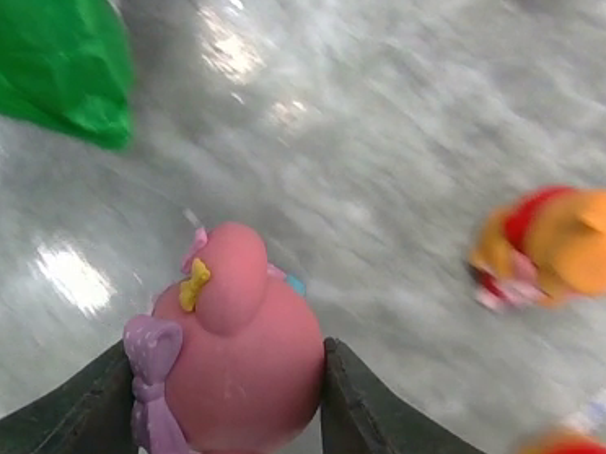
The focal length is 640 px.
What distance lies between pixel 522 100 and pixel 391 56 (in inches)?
1.55

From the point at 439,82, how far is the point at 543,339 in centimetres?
8.0

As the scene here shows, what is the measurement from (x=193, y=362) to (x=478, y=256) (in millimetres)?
93

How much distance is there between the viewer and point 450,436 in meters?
0.089

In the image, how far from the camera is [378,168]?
0.605 feet

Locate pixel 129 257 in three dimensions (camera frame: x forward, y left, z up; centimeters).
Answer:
(17.7, 4.9, -0.9)

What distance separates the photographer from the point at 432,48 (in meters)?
0.186

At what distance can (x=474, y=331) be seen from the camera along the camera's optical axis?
18.9cm

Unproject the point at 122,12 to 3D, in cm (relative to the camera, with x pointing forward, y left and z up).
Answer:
(17.5, 4.9, 5.8)

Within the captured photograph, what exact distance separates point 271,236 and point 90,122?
7.1cm

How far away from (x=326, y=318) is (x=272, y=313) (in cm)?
5.6

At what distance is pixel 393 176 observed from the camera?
185 mm

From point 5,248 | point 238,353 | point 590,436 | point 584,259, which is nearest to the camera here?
point 238,353

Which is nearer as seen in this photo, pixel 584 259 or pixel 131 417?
pixel 131 417

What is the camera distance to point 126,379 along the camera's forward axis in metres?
0.122

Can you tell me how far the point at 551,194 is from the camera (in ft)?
0.545

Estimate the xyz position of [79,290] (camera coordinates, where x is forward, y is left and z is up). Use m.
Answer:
(0.176, 0.063, -0.018)

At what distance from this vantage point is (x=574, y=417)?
0.193 metres

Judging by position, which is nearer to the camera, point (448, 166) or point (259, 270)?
point (259, 270)

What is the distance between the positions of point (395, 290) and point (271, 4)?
8.7cm

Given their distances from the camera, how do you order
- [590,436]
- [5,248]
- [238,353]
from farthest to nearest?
[590,436] → [5,248] → [238,353]

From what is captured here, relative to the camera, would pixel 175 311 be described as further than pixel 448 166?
No

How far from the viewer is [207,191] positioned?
0.179 m
